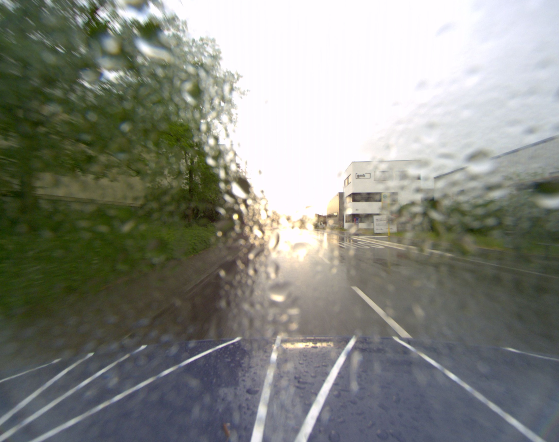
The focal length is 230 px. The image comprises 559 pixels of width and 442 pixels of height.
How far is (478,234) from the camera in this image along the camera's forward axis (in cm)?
1401

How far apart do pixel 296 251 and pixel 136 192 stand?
10.5 metres

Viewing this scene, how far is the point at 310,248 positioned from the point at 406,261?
496 inches

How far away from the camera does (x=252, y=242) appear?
1803cm

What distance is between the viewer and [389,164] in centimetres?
3912

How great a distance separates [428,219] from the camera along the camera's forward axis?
18986 millimetres

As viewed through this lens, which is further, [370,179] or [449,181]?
[370,179]

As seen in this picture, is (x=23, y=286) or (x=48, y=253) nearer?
(x=23, y=286)

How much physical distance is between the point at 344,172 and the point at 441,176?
26077 millimetres

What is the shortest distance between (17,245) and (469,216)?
19.9 meters

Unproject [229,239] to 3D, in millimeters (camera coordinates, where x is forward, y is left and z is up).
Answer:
(18165, 4040, -1494)

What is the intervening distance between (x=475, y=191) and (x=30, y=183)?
2535cm

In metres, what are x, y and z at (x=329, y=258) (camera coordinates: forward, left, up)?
(10.06, -2.22, -1.66)

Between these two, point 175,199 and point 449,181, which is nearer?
point 175,199

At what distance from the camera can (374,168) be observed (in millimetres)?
39460

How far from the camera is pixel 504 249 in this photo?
376 inches

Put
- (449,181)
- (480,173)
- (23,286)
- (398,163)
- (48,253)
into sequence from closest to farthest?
(23,286) → (48,253) → (480,173) → (449,181) → (398,163)

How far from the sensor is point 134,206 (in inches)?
547

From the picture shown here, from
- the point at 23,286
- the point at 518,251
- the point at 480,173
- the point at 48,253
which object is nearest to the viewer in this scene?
the point at 23,286

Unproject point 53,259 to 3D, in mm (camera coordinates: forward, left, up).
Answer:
(4279, 4287, -735)

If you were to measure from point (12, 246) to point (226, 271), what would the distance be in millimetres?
5058

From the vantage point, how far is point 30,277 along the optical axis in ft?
12.8

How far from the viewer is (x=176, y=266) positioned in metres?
8.20
